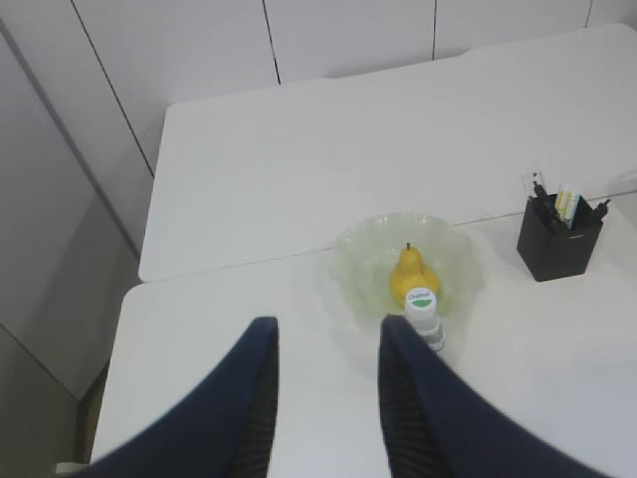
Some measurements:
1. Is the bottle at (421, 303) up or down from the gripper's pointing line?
Down.
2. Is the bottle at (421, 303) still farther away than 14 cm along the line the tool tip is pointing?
Yes.
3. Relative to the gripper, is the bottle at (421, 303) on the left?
No.
